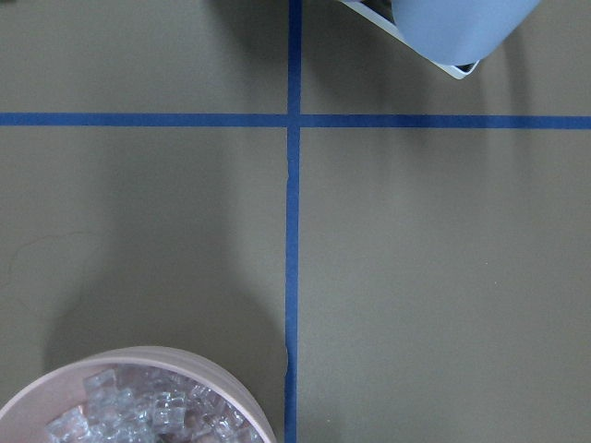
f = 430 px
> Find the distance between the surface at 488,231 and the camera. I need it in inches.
13.5 inches.
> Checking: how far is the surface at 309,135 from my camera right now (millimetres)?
337 millimetres.
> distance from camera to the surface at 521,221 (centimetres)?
34.1 centimetres.
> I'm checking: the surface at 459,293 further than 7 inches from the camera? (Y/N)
Y.
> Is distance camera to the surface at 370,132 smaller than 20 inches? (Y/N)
Y.
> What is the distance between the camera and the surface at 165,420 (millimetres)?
319 millimetres.
